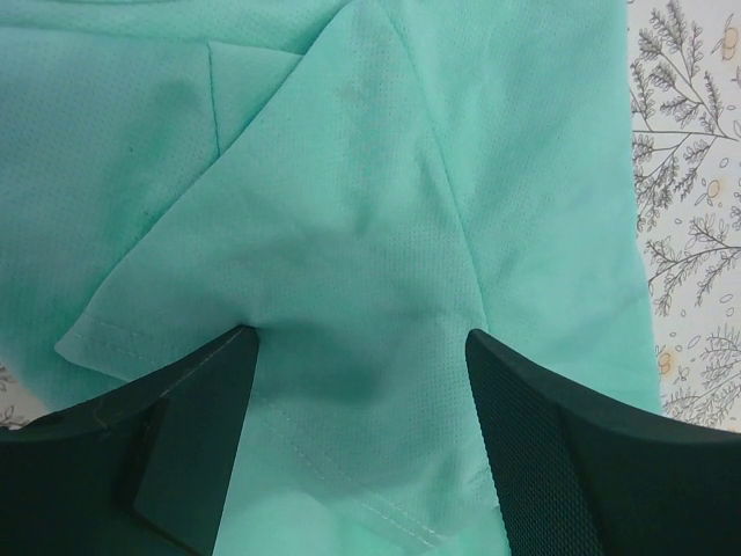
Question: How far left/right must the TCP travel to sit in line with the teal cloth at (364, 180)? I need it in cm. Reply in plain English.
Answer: For the teal cloth at (364, 180): 0.2 cm right.

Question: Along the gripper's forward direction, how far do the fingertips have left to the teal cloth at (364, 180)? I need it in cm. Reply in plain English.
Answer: 4.0 cm or so.

